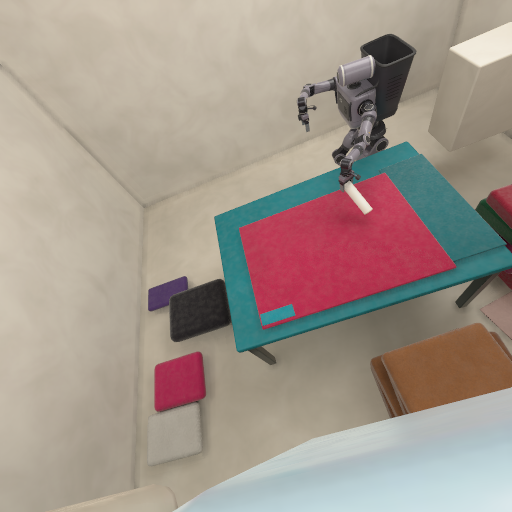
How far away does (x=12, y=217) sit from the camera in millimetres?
1949

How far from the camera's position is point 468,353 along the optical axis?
1.440 m

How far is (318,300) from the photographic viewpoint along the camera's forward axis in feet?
5.539

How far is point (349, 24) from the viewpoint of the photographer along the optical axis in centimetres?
262.9

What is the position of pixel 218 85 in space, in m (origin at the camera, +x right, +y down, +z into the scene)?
(-0.393, -1.785, 2.819)

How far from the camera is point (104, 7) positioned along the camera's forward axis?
85.89 inches

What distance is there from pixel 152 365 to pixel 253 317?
145.8 cm

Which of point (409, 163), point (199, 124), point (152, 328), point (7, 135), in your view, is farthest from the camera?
point (199, 124)

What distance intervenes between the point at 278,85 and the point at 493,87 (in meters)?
1.891

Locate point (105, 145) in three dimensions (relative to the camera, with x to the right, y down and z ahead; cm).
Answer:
(-171.7, -126.1, 307.3)

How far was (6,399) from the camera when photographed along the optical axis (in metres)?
1.537

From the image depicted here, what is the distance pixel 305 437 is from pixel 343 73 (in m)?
2.595

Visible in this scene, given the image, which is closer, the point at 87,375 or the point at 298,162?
the point at 87,375

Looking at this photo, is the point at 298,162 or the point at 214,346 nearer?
the point at 214,346

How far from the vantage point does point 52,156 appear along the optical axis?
8.319 ft

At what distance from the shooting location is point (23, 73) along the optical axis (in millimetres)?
2408

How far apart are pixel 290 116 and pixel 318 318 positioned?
2622mm

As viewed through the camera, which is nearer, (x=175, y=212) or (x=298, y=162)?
(x=298, y=162)

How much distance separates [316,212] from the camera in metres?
2.032

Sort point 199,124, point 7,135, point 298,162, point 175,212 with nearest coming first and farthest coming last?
point 7,135 < point 199,124 < point 298,162 < point 175,212

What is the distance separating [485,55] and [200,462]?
11.811ft

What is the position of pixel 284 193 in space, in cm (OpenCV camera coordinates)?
(23.9, -52.3, 225.6)

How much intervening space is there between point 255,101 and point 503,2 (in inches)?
90.35
